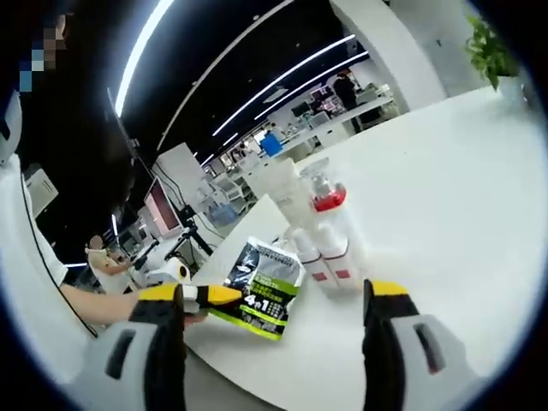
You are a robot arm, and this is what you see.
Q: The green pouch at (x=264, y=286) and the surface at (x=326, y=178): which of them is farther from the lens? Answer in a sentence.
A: In terms of distance to the camera, between the green pouch at (x=264, y=286) and the surface at (x=326, y=178) the larger belongs to the green pouch at (x=264, y=286).
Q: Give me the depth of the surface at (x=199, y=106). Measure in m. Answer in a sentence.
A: In this image, the depth of the surface at (x=199, y=106) is roughly 3.457m.
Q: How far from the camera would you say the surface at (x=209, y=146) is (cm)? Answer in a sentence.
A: The z-distance from the camera to the surface at (x=209, y=146) is 511.6cm.
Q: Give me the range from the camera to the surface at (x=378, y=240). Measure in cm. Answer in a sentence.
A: The surface at (x=378, y=240) is at a depth of 25.2cm.
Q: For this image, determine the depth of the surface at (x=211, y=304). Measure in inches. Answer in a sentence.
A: The distance from the camera to the surface at (x=211, y=304) is 8.6in.
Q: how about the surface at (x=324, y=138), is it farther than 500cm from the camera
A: no
